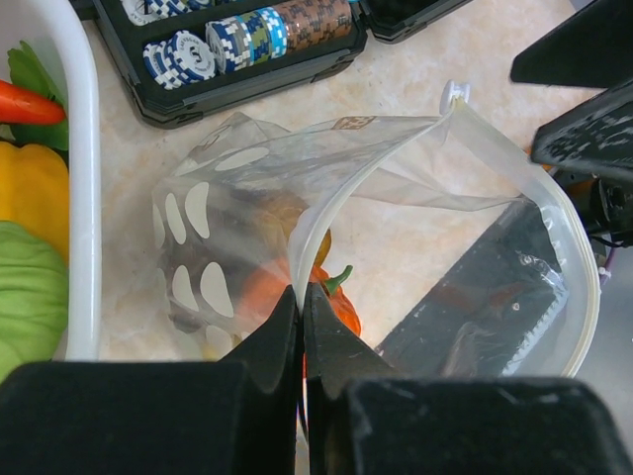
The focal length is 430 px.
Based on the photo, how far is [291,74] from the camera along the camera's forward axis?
36.2 cm

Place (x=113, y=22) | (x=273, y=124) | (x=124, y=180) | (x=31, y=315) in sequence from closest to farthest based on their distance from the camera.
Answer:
1. (x=31, y=315)
2. (x=113, y=22)
3. (x=124, y=180)
4. (x=273, y=124)

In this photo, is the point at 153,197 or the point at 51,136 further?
the point at 153,197

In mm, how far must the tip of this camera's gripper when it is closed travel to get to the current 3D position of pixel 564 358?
116

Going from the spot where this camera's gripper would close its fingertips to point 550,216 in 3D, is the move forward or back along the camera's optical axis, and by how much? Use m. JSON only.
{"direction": "forward", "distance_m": 0.024}

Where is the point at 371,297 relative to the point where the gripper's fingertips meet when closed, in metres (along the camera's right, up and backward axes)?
(0.057, -0.038, -0.264)

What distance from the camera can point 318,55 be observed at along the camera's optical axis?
36.1 cm

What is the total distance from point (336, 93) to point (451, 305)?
0.794ft

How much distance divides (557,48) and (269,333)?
186 millimetres

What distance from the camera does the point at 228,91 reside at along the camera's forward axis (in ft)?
1.091

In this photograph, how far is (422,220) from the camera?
44.7 cm

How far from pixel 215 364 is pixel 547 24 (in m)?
0.670

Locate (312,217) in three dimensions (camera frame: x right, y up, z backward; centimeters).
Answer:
(-0.2, 0.7, -14.2)

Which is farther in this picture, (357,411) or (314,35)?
(314,35)

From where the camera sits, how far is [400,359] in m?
0.412

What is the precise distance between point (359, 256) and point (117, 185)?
0.731 feet

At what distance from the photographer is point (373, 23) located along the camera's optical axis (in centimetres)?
38.4

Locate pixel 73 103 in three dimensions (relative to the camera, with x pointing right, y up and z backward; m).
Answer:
(-0.117, 0.064, -0.200)

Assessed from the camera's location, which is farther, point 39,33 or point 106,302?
point 106,302

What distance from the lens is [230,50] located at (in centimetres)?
31.7

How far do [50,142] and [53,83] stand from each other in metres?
0.048

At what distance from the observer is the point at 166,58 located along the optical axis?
1.025 feet

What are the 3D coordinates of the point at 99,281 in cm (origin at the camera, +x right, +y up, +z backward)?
(-10.3, -2.1, -19.8)

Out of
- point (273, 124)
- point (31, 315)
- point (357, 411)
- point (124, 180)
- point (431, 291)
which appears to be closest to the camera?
point (357, 411)

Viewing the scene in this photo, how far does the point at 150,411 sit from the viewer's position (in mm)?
32

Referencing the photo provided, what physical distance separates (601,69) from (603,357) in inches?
17.63

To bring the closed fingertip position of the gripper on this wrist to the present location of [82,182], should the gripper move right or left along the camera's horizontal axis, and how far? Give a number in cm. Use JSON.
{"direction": "left", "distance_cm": 10.7}
